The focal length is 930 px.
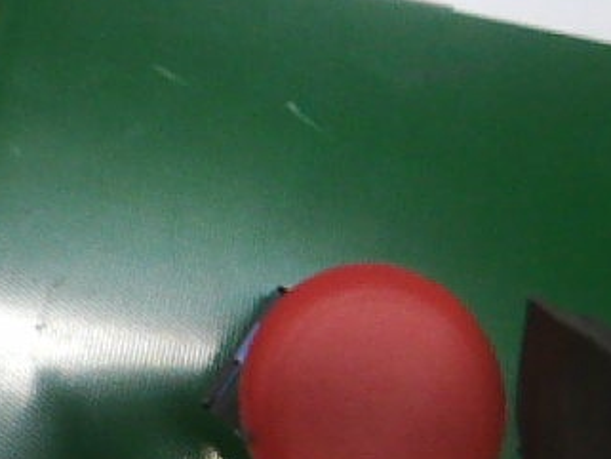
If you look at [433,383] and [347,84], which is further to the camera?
[347,84]

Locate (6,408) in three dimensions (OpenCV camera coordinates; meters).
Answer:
(-0.064, 0.038, 0.199)

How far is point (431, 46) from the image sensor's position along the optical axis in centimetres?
22.5

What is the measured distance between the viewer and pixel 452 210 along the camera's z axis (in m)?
0.22

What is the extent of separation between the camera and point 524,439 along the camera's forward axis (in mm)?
124

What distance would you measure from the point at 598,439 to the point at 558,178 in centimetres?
13.0

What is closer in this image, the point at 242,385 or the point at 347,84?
the point at 242,385

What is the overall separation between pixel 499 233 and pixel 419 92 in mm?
38

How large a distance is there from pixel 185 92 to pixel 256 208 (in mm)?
32

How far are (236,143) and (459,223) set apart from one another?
2.15 inches

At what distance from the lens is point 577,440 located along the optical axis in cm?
10.7

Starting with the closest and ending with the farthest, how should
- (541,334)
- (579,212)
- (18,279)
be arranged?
1. (541,334)
2. (18,279)
3. (579,212)

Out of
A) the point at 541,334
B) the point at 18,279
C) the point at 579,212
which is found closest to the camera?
the point at 541,334

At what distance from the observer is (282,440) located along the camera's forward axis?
0.409ft

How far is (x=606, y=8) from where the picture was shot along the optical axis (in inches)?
12.20

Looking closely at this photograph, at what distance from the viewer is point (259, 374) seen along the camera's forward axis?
0.417 feet

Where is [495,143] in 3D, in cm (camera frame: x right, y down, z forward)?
(4.5, -2.0, 22.4)

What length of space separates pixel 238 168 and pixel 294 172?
0.01 meters

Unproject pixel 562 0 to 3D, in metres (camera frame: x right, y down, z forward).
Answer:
(0.083, -0.074, 0.308)

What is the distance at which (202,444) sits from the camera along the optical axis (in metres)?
0.20

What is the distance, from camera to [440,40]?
0.23 meters

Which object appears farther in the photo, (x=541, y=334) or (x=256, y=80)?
(x=256, y=80)
